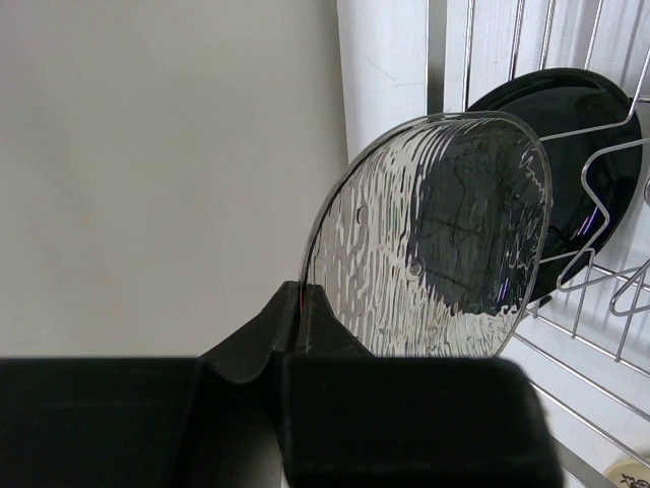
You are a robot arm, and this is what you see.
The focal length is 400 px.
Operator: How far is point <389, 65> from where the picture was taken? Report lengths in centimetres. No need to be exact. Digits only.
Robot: 40
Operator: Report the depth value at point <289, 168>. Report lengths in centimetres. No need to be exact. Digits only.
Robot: 51
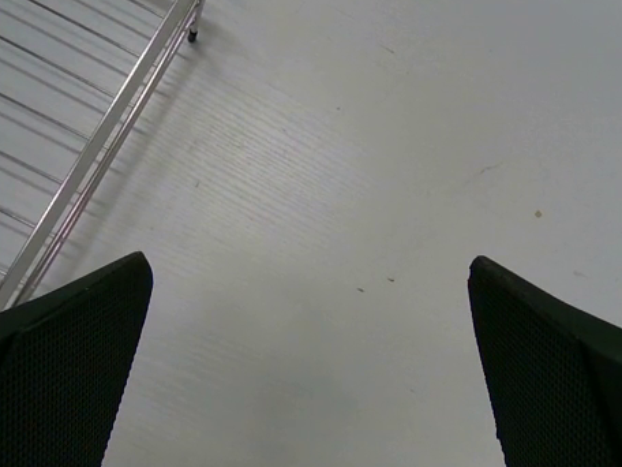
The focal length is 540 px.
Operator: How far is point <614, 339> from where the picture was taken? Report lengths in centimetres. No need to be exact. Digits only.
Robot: 9
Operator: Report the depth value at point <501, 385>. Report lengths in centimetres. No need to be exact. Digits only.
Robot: 12
